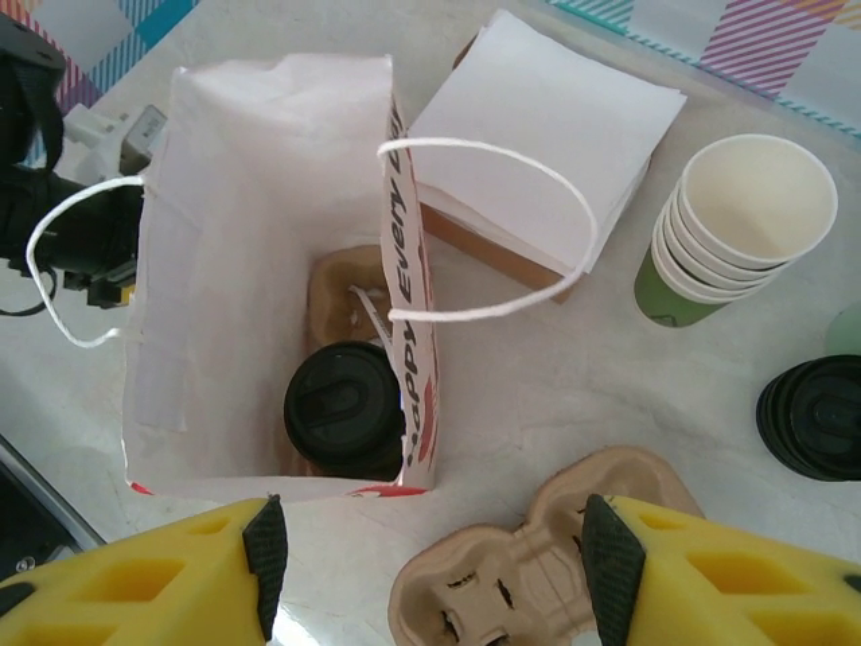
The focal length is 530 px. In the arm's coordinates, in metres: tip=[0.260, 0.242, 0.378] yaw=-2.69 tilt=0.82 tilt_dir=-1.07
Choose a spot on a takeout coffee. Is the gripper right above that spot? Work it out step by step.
Takeout coffee: at (345, 403)
Going straight down, the gripper lands at: (458, 524)
Gap right in the image ≈ -0.070 m
Gap up in the image ≈ 0.075 m
Image right, in the arm's axes = (cos(yaw), sin(yaw)) = (cos(-2.69), sin(-2.69)) = (-0.900, -0.436)
Image up, in the arm's axes = (-sin(yaw), cos(yaw)) = (0.436, -0.900)
Move = gap right × image right + gap up × image up = -0.070 × (-0.900, -0.436) + 0.075 × (0.436, -0.900) = (0.096, -0.037) m
Goal = tip + move = (0.260, 0.242) + (0.096, -0.037) = (0.356, 0.205) m
Distance to move = √(0.096² + (-0.037)²) = 0.103 m
Lined up (within 0.02 m)? 0.103 ≥ 0.02, so no
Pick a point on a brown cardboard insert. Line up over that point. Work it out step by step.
Brown cardboard insert: at (337, 284)
Going straight down, the gripper lands at: (458, 524)
Gap right in the image ≈ -0.095 m
Gap up in the image ≈ 0.189 m
Image right, in the arm's axes = (cos(yaw), sin(yaw)) = (cos(-2.69), sin(-2.69)) = (-0.900, -0.436)
Image up, in the arm's axes = (-sin(yaw), cos(yaw)) = (0.436, -0.900)
Move = gap right × image right + gap up × image up = -0.095 × (-0.900, -0.436) + 0.189 × (0.436, -0.900) = (0.168, -0.129) m
Goal = tip + move = (0.260, 0.242) + (0.168, -0.129) = (0.428, 0.113) m
Distance to move = √(0.168² + (-0.129)²) = 0.212 m
Lined up already (within 0.02 m)? 0.212 ≥ 0.02, so no
